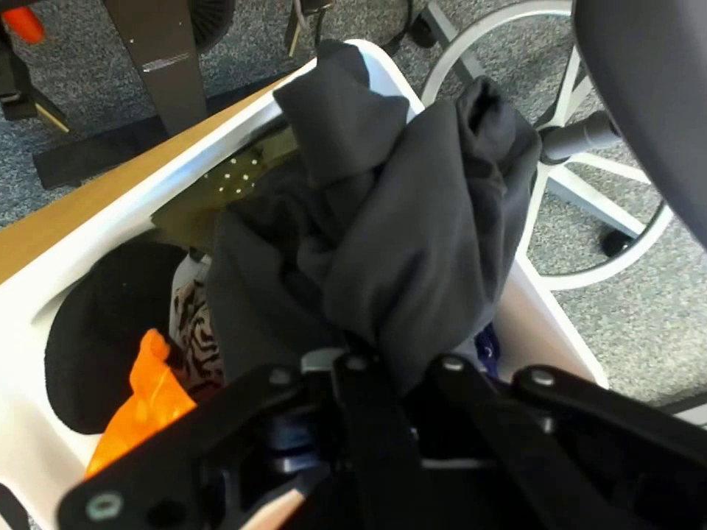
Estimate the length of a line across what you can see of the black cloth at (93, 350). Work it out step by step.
Actual span: about 16.0 cm
Edges: (55, 412), (163, 243)
Span in the image = sqrt((163 - 55)^2 + (412 - 243)^2) = 201 px
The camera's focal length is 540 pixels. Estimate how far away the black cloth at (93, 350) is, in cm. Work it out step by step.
Depth = focal length * actual span / span in the image = 540 * 16.0 / 201 = 43.0 cm
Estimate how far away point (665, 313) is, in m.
1.270
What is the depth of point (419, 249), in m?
0.135
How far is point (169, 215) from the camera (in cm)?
41.0
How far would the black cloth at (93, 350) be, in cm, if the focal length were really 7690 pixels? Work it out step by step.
Depth = focal length * actual span / span in the image = 7690 * 16.0 / 201 = 612.1 cm
